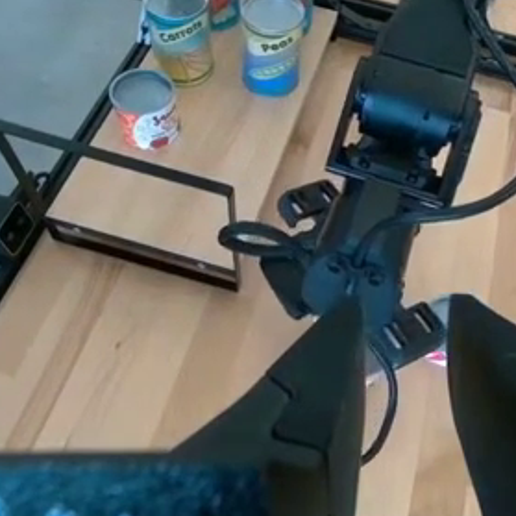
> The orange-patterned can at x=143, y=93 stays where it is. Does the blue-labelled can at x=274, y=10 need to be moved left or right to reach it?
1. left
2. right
1
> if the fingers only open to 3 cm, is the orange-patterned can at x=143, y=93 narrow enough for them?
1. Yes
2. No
2
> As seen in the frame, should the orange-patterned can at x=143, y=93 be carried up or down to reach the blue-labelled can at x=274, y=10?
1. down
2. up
2
